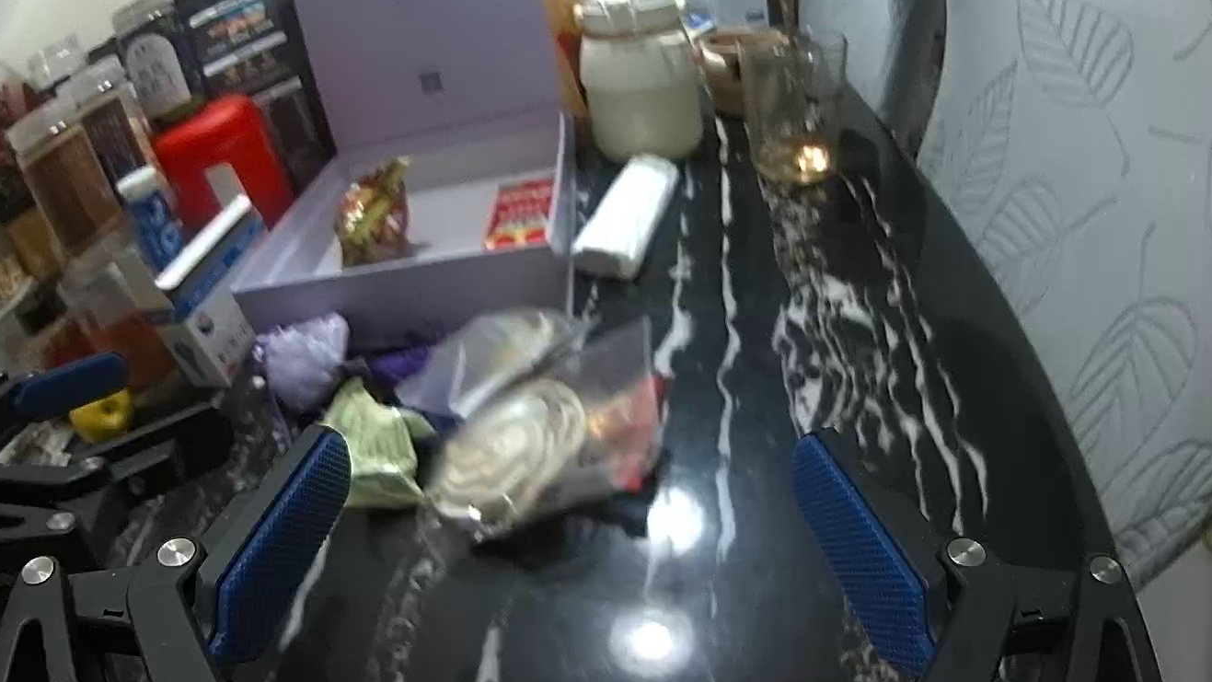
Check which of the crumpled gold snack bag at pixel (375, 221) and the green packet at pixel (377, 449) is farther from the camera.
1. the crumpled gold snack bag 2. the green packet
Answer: 1. the crumpled gold snack bag
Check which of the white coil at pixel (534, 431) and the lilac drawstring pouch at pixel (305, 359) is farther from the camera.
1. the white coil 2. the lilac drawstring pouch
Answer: 2. the lilac drawstring pouch
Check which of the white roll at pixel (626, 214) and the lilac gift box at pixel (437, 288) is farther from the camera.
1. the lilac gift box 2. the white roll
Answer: 2. the white roll
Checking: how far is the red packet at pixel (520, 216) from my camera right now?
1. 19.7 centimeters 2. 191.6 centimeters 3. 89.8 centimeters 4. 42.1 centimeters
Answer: 4. 42.1 centimeters
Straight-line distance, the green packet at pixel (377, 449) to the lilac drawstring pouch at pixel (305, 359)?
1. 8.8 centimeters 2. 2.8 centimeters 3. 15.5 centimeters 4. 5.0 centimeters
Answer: 1. 8.8 centimeters
